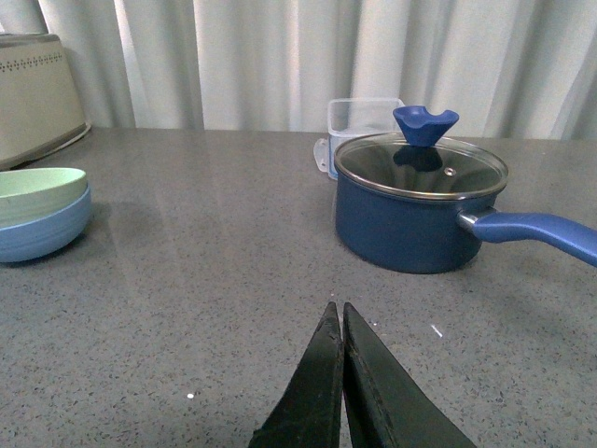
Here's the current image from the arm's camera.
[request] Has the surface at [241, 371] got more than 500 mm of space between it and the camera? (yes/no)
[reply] No
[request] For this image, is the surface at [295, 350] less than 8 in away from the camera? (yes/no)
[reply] No
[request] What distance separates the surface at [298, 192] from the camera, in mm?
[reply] Estimated at 526 mm.
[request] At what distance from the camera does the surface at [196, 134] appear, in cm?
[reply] About 75.7 cm.
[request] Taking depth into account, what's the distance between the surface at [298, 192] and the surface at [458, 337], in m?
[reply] Around 0.298 m.
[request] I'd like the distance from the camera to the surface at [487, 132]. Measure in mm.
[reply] The camera is 757 mm from the surface at [487, 132].
